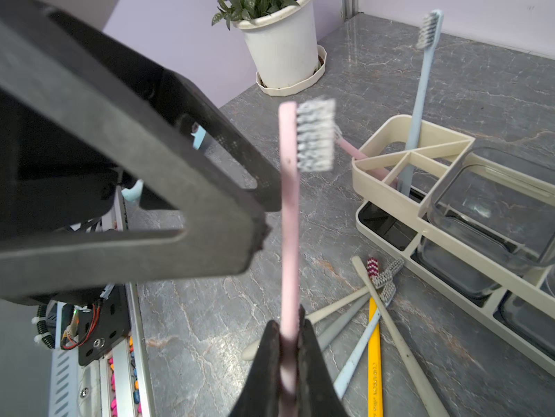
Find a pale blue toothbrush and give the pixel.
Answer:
(421, 92)

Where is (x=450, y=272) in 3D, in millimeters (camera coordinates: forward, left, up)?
(224, -170, -58)

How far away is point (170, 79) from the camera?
4.61 inches

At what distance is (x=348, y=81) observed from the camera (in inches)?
18.08

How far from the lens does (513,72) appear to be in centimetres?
34.8

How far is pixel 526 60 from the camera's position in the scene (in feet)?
1.151

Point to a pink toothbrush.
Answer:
(288, 216)

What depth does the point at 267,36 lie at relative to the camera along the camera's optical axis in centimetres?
40.5

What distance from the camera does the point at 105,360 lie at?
1.047 feet

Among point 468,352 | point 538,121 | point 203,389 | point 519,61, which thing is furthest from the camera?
point 519,61

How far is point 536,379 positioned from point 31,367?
58.0cm

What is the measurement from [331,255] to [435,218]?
135mm

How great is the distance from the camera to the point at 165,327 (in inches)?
12.41

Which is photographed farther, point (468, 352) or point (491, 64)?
point (491, 64)

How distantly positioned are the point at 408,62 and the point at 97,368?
0.674 metres

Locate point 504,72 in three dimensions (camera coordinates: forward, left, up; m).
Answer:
(0.353, -0.361, 0.202)

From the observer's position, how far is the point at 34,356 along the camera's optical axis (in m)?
0.349

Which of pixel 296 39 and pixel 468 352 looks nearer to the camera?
pixel 468 352

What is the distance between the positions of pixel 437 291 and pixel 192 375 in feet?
0.929
